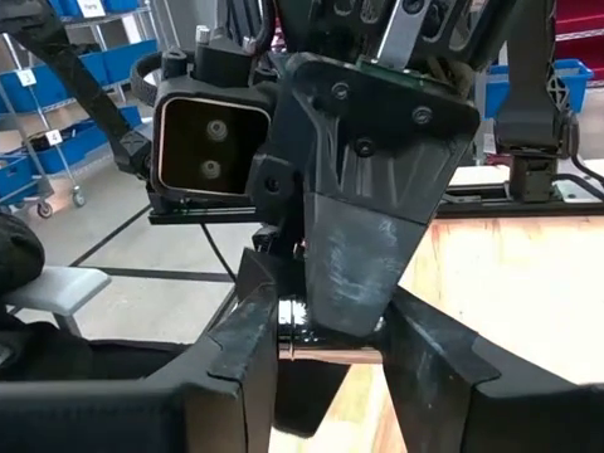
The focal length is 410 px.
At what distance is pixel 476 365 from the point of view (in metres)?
0.064

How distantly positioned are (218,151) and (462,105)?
10.1cm

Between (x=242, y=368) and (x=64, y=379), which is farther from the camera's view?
(x=64, y=379)

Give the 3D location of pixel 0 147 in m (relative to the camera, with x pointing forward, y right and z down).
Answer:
(3.170, -2.429, -0.634)

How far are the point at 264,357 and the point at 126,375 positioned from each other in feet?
2.169

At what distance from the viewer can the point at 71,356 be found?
66.2 centimetres

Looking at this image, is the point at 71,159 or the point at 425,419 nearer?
the point at 425,419

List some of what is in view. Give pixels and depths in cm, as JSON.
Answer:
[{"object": "silver collar", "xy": [291, 339], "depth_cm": 9.0}]

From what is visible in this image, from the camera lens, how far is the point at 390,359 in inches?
3.60

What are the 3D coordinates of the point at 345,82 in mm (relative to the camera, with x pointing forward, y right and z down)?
(95, 10, -34)

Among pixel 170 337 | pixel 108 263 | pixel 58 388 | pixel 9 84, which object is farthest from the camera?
pixel 9 84

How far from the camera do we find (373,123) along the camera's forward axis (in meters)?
0.097

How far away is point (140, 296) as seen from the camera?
6.656ft

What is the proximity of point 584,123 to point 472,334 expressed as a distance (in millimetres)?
3609

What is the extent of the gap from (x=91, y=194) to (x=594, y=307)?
12.701 ft

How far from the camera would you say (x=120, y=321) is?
6.114 feet

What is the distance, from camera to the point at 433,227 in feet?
1.928

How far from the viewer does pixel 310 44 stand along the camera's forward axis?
0.412 feet
